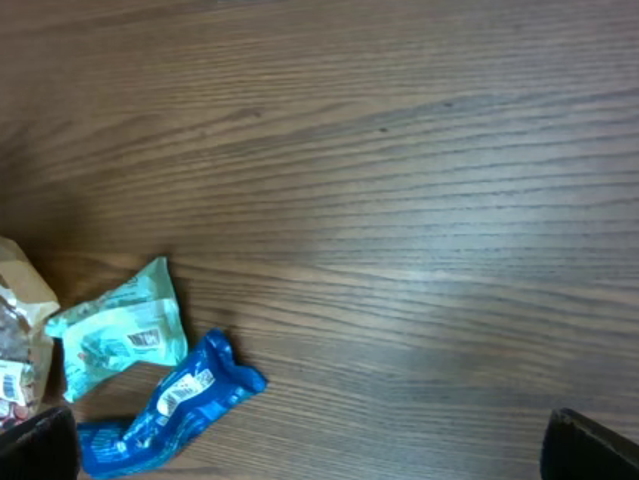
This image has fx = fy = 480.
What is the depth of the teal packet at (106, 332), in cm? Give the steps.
Actual span ≈ 9.7 cm
Edge pixels: (64, 347), (178, 307)
Span in the image = sqrt((178 - 64)^2 + (347 - 307)^2) = 121 px
Depth = focal length * actual span / span in the image = 480 * 9.7 / 121 = 38.5 cm
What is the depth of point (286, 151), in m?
0.366
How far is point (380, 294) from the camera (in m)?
0.340
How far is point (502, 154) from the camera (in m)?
0.316
